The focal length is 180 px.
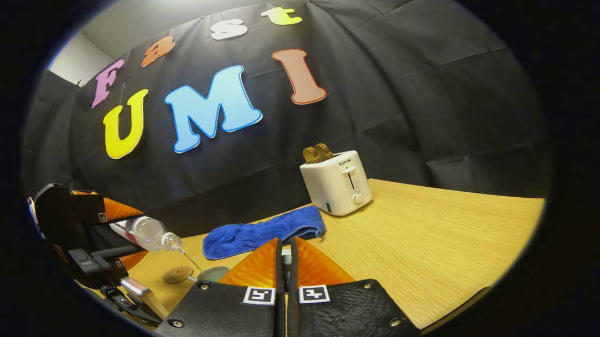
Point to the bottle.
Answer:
[148, 232]

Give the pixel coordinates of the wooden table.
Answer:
(427, 247)

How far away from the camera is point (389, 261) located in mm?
200

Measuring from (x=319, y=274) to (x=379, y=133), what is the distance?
0.70m

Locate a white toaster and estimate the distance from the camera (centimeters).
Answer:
(337, 182), 41.5 centimeters

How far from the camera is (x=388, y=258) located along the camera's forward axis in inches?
8.17

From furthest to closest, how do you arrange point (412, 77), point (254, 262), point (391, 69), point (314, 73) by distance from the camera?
point (314, 73) > point (391, 69) > point (412, 77) > point (254, 262)

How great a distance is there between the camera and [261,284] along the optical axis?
74mm

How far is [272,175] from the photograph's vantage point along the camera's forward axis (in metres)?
0.64

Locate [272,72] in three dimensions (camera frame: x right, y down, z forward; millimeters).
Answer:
(-110, -472, 659)

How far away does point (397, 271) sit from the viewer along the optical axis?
17.0 centimetres

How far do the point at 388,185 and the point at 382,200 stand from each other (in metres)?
0.12

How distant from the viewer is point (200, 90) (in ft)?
1.96

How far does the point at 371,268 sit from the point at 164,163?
2.462 feet

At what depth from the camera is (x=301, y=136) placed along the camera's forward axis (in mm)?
676

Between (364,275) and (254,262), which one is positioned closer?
(254,262)

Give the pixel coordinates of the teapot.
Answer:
(213, 273)

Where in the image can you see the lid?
(287, 261)

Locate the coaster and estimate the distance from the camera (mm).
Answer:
(178, 274), 260 mm

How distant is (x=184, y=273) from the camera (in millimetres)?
270

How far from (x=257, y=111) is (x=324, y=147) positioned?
1.033 feet

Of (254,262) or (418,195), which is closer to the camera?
(254,262)

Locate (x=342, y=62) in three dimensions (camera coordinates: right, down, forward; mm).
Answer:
(217, -573, 692)
